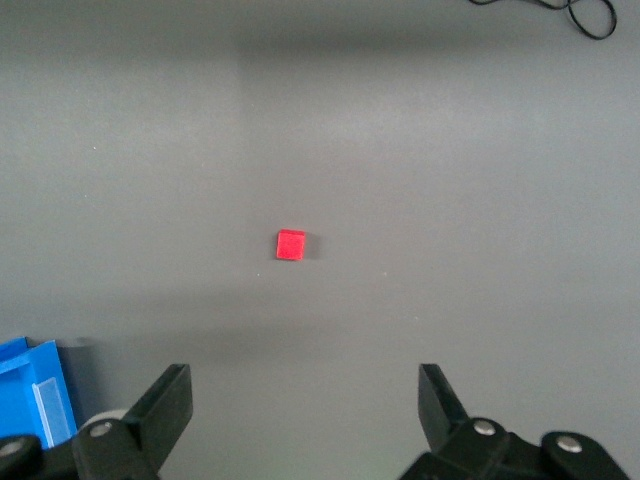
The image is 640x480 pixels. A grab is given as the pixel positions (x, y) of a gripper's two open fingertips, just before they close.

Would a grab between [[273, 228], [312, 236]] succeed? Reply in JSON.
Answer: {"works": true}

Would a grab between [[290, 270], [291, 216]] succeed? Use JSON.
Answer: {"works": true}

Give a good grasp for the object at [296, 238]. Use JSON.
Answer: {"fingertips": [[272, 241], [310, 245]]}

